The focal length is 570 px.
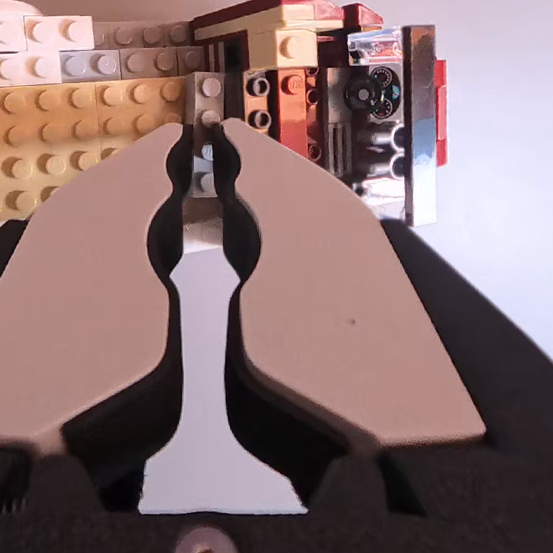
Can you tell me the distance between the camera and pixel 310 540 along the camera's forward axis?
0.06 meters

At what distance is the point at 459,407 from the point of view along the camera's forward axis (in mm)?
74

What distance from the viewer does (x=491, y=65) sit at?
0.23 m

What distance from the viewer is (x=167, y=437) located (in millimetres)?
80

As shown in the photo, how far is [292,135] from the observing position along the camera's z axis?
0.444 ft

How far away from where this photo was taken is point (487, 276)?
25.8 cm

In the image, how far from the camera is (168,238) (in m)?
0.10

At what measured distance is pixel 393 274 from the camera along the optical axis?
89 millimetres
